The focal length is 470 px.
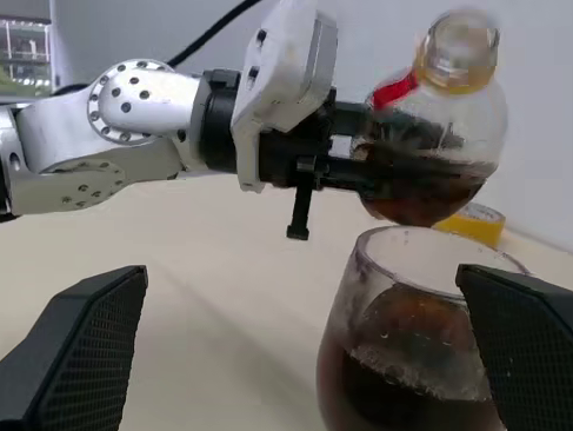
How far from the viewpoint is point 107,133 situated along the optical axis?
0.240 metres

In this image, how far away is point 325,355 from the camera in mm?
182

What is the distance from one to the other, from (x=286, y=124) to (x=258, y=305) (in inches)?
9.65

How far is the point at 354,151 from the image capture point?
0.253m

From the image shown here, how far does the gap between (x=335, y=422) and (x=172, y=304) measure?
0.261 m

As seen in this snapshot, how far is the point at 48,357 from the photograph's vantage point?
6.1 centimetres

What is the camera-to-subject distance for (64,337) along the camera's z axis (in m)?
0.064

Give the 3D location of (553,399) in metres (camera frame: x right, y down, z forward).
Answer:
(0.041, 0.028, 0.072)

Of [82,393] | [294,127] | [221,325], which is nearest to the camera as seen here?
[82,393]

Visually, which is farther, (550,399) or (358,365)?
(358,365)

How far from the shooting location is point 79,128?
0.239m

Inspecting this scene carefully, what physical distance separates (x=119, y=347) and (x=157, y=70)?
0.207 meters

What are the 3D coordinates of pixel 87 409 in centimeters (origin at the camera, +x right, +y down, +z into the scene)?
(-3.0, 2.9, 6.7)

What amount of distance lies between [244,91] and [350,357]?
12.7cm

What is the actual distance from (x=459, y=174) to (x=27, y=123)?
8.76 inches

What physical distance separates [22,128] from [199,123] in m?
0.093

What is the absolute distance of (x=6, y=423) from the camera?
0.053 metres

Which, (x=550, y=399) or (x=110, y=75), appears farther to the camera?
(x=110, y=75)

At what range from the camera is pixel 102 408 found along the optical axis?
7.2 cm

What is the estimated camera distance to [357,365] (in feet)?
0.540

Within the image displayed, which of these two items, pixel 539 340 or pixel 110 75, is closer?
pixel 539 340

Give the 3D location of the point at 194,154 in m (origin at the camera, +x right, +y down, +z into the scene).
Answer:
(-0.051, -0.033, 0.255)

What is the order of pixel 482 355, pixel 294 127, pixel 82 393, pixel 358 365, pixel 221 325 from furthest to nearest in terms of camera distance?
pixel 221 325, pixel 294 127, pixel 358 365, pixel 482 355, pixel 82 393
